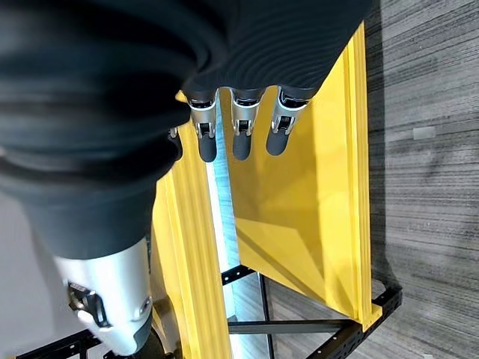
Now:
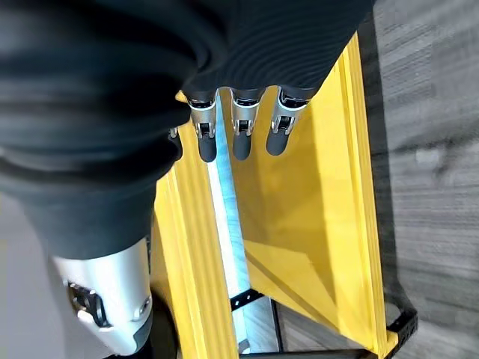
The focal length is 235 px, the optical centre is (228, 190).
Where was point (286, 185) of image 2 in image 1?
[281, 161]
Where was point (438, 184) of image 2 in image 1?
[432, 162]
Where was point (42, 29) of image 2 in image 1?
on the gripper
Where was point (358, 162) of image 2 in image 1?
[356, 134]
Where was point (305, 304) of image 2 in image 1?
[294, 278]
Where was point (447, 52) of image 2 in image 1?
[452, 25]
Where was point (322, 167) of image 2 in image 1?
[319, 141]
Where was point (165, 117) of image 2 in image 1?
on the gripper
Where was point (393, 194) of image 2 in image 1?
[386, 172]
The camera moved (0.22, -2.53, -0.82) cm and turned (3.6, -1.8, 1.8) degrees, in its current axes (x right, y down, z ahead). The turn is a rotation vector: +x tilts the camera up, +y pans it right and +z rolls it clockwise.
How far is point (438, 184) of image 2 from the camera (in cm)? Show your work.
Match in image 1: (432, 162)
Lens distortion: small
With the camera's turn undone = (432, 162) rotated by (-3.6, 1.8, -1.8) degrees = (443, 170)
Parallax in y = 170 - 184 = -14 px
Pixels from centre = 170 - 190 = -20 px
Depth = (focal length * move down - pixels from centre * move ahead) / parallax = (235 * (-2.53) - (-20) * (-0.82)) / (-14) = (-594.55 - 16.4) / (-14) = -610.95 / (-14) = 43.6 cm
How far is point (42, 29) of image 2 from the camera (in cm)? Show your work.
Match in image 1: it moves with the camera, so can't triangulate
Estimated depth ≈ 3.5 cm
